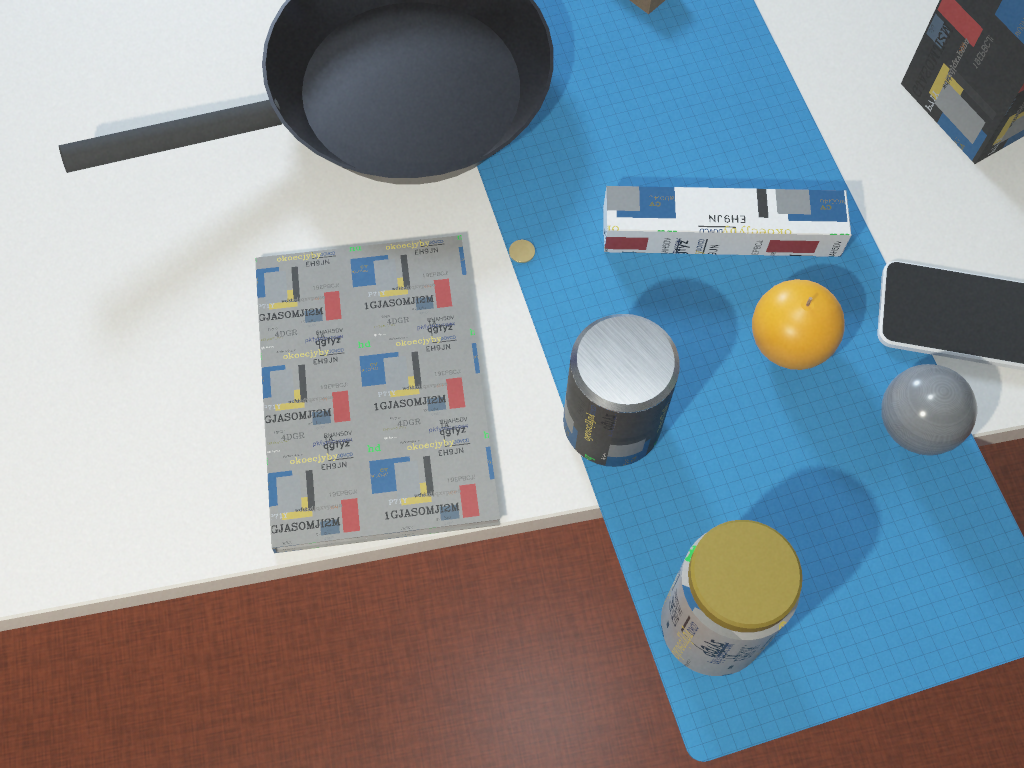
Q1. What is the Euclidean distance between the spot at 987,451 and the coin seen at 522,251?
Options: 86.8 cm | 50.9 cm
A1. 86.8 cm

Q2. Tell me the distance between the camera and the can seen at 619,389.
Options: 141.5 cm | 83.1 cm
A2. 83.1 cm

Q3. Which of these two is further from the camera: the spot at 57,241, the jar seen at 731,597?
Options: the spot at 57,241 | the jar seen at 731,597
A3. the spot at 57,241

